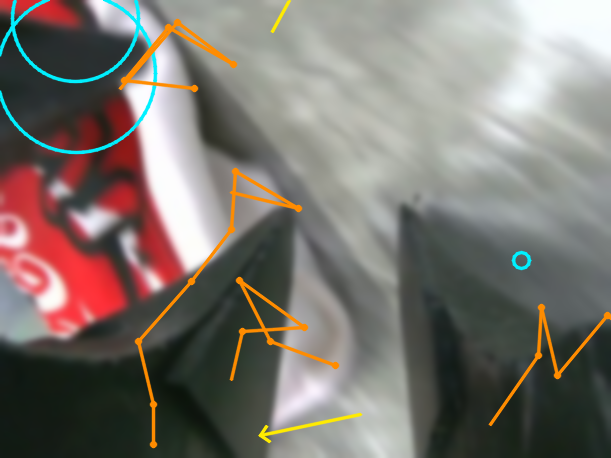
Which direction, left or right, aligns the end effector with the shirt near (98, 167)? Left.
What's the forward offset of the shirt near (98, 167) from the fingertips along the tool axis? Roughly 55 millimetres.
